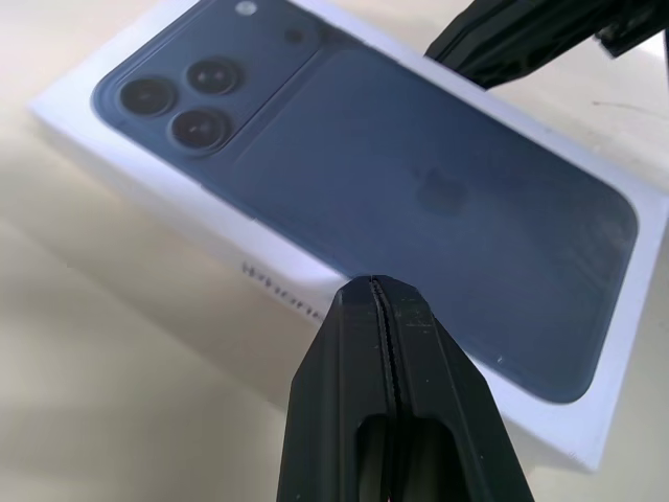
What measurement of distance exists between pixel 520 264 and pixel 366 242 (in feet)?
0.138

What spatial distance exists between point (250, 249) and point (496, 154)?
0.078 meters

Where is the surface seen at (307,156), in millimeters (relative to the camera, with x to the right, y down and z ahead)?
(-7, -26, 110)

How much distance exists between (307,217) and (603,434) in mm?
86

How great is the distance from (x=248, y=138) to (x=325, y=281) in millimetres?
44

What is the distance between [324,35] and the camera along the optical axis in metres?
0.131

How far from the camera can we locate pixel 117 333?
0.110 m

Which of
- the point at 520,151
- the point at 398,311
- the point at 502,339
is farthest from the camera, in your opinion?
the point at 520,151

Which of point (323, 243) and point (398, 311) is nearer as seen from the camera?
point (398, 311)

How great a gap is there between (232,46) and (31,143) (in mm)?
73

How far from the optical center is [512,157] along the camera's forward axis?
124 mm

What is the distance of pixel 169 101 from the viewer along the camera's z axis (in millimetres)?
111

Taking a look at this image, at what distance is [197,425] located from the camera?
0.340 feet

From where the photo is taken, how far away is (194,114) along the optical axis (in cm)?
11.1

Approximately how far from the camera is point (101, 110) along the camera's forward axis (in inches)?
4.27

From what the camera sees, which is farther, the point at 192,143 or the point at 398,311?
the point at 192,143

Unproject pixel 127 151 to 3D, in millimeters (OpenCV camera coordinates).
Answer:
(-53, -26, 105)

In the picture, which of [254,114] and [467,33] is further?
[467,33]

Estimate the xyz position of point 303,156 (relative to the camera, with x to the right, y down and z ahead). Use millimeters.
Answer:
(-8, -26, 110)

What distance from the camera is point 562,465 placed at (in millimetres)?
97

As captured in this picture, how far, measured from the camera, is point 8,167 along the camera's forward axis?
0.125 metres

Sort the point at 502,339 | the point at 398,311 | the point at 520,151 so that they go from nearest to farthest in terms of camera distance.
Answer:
the point at 398,311 → the point at 502,339 → the point at 520,151
